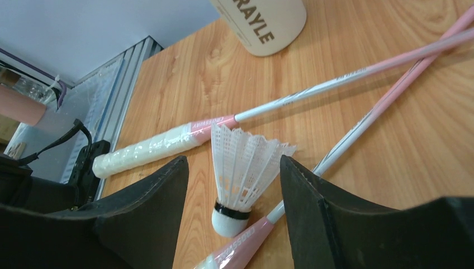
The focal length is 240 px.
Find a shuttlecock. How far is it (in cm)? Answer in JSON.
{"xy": [246, 154], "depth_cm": 16.3}
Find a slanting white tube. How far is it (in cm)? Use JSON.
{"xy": [175, 141], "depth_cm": 23.5}
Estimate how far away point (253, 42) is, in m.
0.23
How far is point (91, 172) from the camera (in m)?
0.33
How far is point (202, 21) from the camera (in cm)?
40.3
